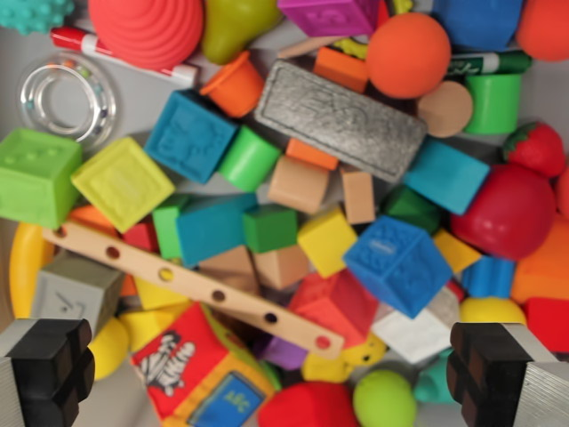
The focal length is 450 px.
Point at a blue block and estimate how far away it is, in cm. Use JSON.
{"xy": [396, 264], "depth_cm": 34.6}
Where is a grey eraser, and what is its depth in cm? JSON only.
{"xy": [351, 120], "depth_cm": 34.9}
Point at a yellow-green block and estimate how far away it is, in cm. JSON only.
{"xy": [122, 182], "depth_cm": 36.2}
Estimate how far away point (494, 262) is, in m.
0.405
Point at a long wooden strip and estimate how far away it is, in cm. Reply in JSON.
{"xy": [191, 285], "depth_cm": 40.1}
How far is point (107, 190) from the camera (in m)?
0.358
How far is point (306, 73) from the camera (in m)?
0.349
